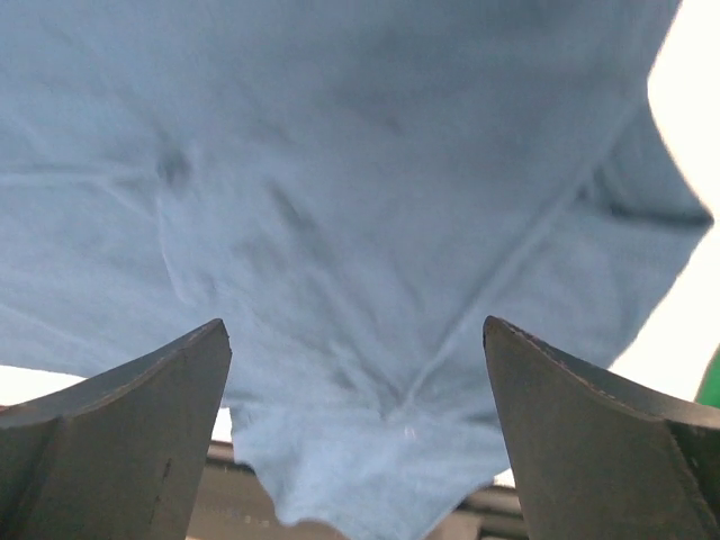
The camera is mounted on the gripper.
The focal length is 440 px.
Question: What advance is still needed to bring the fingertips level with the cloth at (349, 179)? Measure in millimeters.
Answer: Roughly 86 millimeters ahead of the tips.

